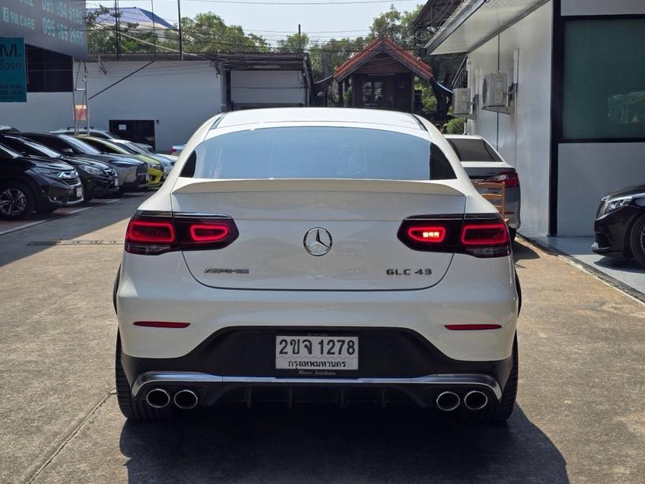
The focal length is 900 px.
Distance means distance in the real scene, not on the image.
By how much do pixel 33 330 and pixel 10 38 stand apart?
15433 mm

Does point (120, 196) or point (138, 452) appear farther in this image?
point (120, 196)

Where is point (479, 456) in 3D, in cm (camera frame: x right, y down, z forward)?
(75, 102, 428)

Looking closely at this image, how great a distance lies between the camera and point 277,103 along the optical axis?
46.5 m

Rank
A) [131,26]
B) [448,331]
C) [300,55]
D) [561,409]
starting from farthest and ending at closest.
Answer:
[131,26] > [300,55] > [561,409] > [448,331]

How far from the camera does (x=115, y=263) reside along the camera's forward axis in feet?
35.1

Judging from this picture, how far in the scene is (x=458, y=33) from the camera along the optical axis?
19443 millimetres

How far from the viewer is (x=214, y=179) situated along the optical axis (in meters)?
4.04

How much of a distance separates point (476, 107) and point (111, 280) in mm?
15766

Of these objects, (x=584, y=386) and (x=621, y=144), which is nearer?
(x=584, y=386)

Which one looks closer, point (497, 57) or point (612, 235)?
point (612, 235)

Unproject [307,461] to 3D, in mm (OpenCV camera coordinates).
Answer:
(-69, 1027, 4195)

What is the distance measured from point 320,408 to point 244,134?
5.19 feet

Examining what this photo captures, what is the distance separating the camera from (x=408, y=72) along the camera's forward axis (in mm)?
47760

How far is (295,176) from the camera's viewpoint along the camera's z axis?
13.9ft

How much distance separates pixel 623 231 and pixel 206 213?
7017 mm

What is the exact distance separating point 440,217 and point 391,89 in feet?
149

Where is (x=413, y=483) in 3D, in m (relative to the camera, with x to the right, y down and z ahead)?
(0.40, 1.06, 3.93)

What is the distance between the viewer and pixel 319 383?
12.7 ft

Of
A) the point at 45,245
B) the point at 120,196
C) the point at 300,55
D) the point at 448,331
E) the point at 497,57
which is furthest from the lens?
the point at 300,55

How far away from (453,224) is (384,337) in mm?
572

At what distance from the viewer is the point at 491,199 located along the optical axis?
455 inches

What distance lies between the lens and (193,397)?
397 centimetres
